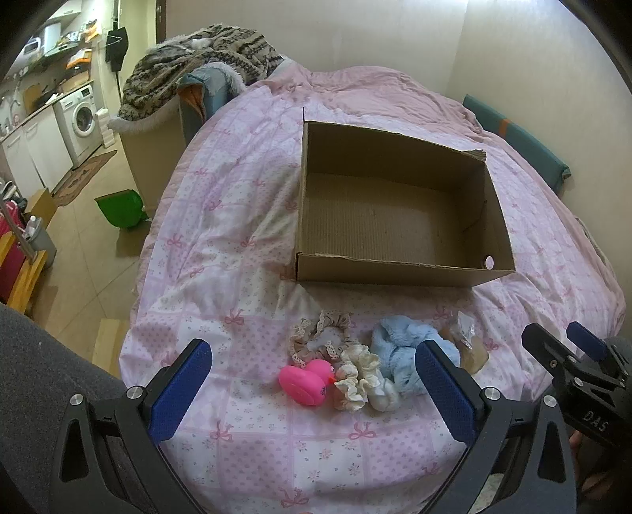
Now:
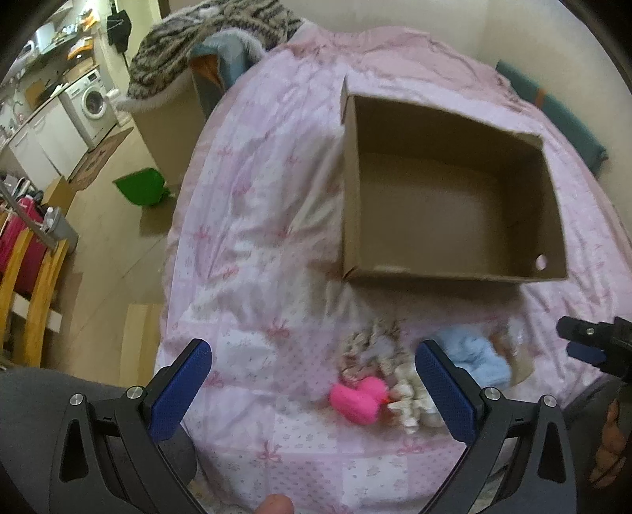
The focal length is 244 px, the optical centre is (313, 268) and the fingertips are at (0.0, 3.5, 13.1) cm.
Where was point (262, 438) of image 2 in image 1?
[215, 418]
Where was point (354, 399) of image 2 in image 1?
[301, 375]
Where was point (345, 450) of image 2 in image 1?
[296, 432]
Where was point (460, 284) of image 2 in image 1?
[406, 284]
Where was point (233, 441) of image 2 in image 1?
[187, 420]
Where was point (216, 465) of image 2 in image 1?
[171, 445]
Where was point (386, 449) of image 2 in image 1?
[337, 433]
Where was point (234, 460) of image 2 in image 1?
[187, 439]
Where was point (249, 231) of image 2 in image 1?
[215, 239]
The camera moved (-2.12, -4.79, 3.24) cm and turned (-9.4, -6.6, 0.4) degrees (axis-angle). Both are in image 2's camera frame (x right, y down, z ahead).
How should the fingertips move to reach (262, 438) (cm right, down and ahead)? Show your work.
Same point in image 1: (215, 418)
Lens distortion: too large to triangulate
Depth by eye ≈ 18.1 cm
Right of the camera ≈ -4.7 cm
Down from the camera ≈ 15.7 cm
From the fingertips = (right, down, depth) − fingertips = (-4.7, 15.7, 18.1) − (0.0, 3.5, 13.1) = (-4.7, 12.2, 5.0) cm
Is that point where the fingertips would close? no
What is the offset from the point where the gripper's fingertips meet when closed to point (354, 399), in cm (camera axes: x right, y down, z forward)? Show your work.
Same point in image 1: (301, 375)
Lens distortion: too large to triangulate
Depth by eye ≈ 17.7 cm
Right of the camera ≈ 3.4 cm
Down from the camera ≈ 10.7 cm
From the fingertips = (right, down, depth) − fingertips = (3.4, 10.7, 17.7) − (0.0, 3.5, 13.1) = (3.4, 7.2, 4.6) cm
Is that point where the fingertips would close? no
